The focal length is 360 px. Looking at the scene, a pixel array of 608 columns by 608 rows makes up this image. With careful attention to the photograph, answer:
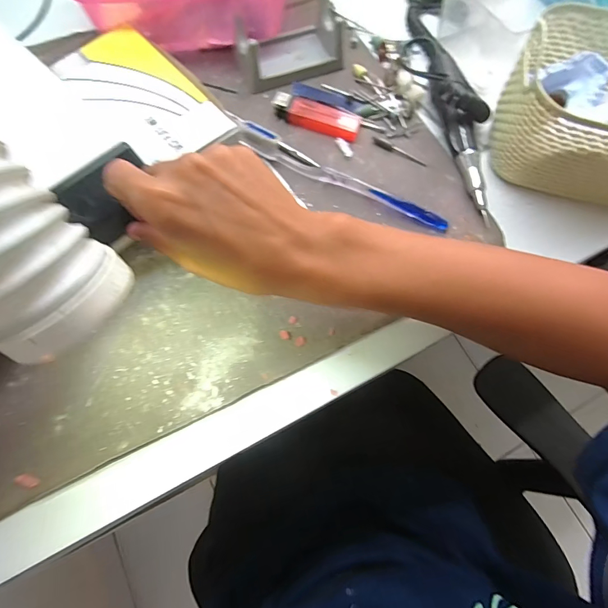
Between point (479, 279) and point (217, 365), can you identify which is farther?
point (217, 365)

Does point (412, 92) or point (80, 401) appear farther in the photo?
point (412, 92)

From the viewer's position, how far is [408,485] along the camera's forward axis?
1.392 ft

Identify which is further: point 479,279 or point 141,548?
point 141,548

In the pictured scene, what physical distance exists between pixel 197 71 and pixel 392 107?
0.616ft

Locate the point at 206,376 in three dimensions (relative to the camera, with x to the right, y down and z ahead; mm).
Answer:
(-68, 50, 251)

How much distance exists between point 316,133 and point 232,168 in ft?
0.501

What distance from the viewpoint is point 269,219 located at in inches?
8.09

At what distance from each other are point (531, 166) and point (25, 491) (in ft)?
1.392

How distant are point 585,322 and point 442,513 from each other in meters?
0.322

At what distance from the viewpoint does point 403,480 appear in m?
0.426

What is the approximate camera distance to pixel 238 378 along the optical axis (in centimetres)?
25.1

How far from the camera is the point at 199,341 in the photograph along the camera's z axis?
0.851 ft

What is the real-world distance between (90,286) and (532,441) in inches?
18.98

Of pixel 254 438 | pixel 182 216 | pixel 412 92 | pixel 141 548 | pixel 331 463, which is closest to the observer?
pixel 182 216

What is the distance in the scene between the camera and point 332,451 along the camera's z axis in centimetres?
44.0

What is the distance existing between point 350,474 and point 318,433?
60 mm

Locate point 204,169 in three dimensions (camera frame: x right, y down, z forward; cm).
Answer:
(-5.3, -7.2, 19.2)

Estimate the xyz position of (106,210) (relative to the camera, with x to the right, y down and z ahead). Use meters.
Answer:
(-0.130, -0.062, 0.237)

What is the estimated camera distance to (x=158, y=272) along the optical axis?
0.900ft

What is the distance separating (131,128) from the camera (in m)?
0.276

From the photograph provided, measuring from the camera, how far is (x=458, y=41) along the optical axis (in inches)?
13.50

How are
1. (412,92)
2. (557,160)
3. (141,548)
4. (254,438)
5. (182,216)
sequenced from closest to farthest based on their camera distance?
(182,216)
(254,438)
(557,160)
(412,92)
(141,548)
